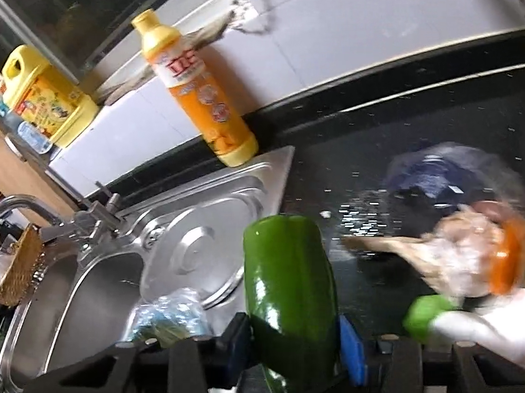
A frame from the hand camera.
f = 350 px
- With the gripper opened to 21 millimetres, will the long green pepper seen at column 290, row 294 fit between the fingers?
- No
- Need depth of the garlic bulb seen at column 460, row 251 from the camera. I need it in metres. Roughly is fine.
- 0.18 metres
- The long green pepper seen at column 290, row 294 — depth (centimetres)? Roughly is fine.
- 14 centimetres
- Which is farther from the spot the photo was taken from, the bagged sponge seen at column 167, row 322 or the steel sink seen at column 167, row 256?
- The steel sink
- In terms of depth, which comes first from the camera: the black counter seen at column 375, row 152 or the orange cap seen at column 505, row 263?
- The orange cap
